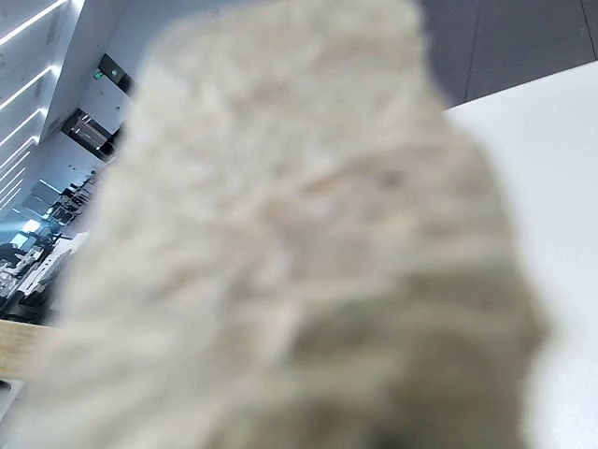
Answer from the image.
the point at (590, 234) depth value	0.204m
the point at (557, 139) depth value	0.260m
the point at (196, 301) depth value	0.078m
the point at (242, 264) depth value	0.084m
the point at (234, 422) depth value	0.064m
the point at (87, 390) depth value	0.072m
